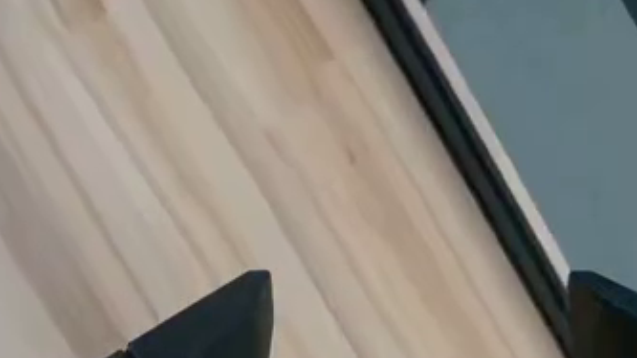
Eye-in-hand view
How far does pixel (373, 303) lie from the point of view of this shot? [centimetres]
42.2 centimetres
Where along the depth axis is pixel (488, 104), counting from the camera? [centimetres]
143.4 centimetres
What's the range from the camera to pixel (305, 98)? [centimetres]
42.8 centimetres
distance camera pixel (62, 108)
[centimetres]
39.4 centimetres
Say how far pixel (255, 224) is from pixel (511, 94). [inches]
46.3 inches
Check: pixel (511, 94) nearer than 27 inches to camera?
No
